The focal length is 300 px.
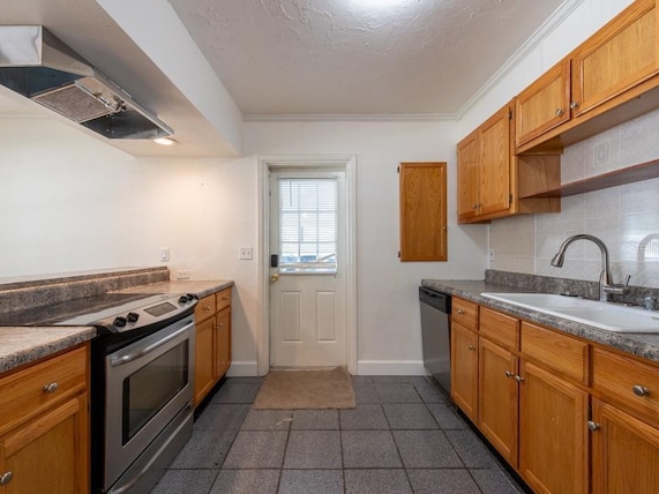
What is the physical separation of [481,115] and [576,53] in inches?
40.0

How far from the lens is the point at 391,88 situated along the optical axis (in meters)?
2.34

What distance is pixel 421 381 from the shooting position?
2679 mm

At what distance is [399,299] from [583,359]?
5.71 ft

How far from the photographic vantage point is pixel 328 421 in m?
2.05

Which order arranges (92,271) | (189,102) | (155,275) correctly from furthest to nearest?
1. (155,275)
2. (92,271)
3. (189,102)

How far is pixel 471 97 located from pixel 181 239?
2.82 m

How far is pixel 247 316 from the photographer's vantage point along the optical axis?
276cm

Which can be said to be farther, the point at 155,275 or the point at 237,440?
the point at 155,275

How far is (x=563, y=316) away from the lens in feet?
3.98

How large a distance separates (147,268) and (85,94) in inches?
58.2

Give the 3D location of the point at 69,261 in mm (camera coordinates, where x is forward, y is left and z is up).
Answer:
(2760, 2411, -133)

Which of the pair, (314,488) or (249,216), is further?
(249,216)

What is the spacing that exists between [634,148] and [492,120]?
2.92 feet

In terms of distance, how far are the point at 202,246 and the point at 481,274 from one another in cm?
260

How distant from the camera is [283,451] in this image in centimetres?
176

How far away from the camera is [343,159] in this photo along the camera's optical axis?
2798 millimetres

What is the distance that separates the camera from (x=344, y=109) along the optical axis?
2671 millimetres

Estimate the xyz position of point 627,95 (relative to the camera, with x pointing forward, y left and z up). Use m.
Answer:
(1.22, -1.20, 0.61)

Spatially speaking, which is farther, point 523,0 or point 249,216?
point 249,216

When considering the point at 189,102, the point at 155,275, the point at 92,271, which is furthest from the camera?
the point at 155,275

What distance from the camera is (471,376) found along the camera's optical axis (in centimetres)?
190

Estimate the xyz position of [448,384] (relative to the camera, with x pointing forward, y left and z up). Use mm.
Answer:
(2228, -879, -1020)
